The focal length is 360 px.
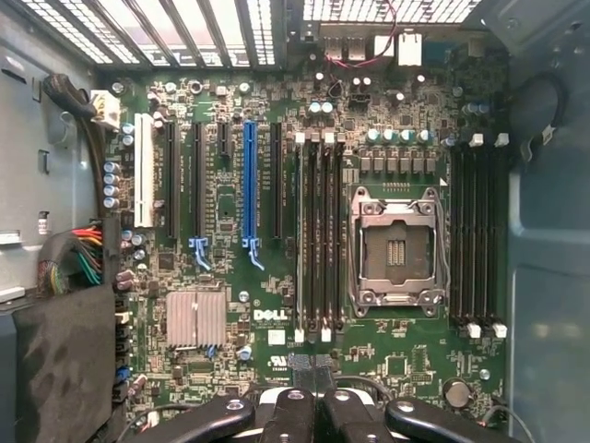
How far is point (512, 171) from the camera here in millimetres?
290

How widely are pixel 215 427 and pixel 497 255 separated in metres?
0.278

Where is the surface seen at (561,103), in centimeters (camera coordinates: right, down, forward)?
(17.5, -8.0, 23.5)

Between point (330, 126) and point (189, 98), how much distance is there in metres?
0.114

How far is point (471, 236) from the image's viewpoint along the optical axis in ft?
0.943

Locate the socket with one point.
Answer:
(395, 249)

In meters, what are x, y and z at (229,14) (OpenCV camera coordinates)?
(-0.038, -0.123, 0.209)

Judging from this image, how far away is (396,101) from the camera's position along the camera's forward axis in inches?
11.36

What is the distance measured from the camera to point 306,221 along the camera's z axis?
28.7cm

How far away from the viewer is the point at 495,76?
11.49 inches

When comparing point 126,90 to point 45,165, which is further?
point 126,90

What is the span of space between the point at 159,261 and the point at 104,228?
4.7 centimetres

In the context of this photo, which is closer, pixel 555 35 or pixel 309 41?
pixel 555 35

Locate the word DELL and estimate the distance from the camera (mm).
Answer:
(274, 317), 289 mm

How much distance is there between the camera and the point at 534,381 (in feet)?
0.861

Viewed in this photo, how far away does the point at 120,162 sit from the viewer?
0.937 feet

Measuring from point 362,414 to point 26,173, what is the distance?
22.8 cm

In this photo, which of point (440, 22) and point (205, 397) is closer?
point (440, 22)

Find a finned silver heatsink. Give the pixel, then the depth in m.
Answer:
[195,318], 0.281 m

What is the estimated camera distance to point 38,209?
222 millimetres
